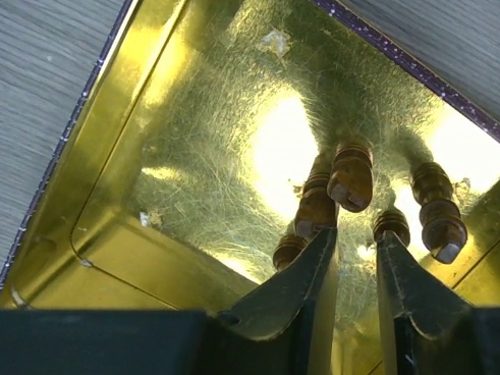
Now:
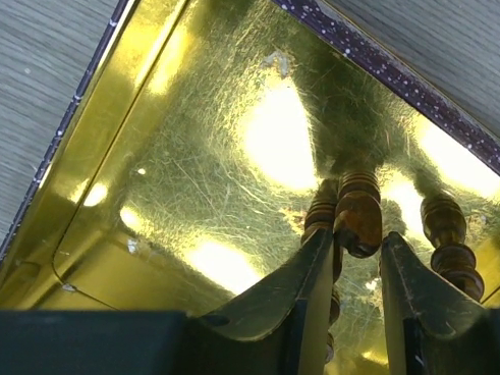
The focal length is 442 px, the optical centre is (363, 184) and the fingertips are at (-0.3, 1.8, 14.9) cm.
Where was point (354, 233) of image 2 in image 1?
[346, 189]
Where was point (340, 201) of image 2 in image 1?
[334, 166]
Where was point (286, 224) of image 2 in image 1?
[286, 194]
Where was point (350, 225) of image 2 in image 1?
[343, 183]
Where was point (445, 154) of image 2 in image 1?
[432, 123]
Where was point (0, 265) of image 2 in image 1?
[20, 243]
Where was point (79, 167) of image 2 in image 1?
[96, 145]
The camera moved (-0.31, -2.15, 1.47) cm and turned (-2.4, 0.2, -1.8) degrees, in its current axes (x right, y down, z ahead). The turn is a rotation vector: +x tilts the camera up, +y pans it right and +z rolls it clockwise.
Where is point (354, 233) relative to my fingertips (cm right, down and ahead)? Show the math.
Match in image 1: (346, 189)
Lens distortion: small
Without the rotation = (346, 189) rotated by (2.4, -0.2, 1.8) degrees = (345, 170)
Shift in y = 170 - 233 = -63 px
Pixels from centre = 170 - 184 = -14 px
Depth = (focal length · move down - pixels from centre · move ahead) / shift = (442 · (-2.15) - (-14) · 1.47) / (-63) = (-950.3 - (-20.58)) / (-63) = -929.72 / (-63) = 14.8 cm
Right of the camera = (x - centre x) · depth / focal length = (354 - 363) · 14.8 / 442 = -0.3 cm
Down from the camera = (y - centre y) · depth / focal length = (233 - 184) · 14.8 / 442 = 1.6 cm
Offset = (right, down, depth) - fingertips = (-0.3, 1.6, 14.8) - (-0.3, 1.8, 14.9) = (0.0, -0.2, -0.1) cm
Would the fingertips close on that exact spot? yes
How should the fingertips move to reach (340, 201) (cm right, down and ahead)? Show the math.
Match in image 1: (334, 166)
Lens distortion: small
Without the rotation = (334, 166) rotated by (2.4, -0.2, 1.8) degrees = (333, 146)
Shift in y = 146 - 201 = -55 px
Pixels from centre = 146 - 184 = -38 px
Depth = (focal length · move down - pixels from centre · move ahead) / shift = (442 · (-2.15) - (-38) · 1.47) / (-55) = (-950.3 - (-55.86)) / (-55) = -894.44 / (-55) = 16.3 cm
Right of the camera = (x - centre x) · depth / focal length = (340 - 363) · 16.3 / 442 = -0.8 cm
Down from the camera = (y - centre y) · depth / focal length = (201 - 184) · 16.3 / 442 = 0.6 cm
Offset = (right, down, depth) - fingertips = (-0.8, 0.6, 16.3) - (-0.3, 1.8, 14.9) = (-0.5, -1.2, 1.4) cm
Would the fingertips close on that exact spot? no
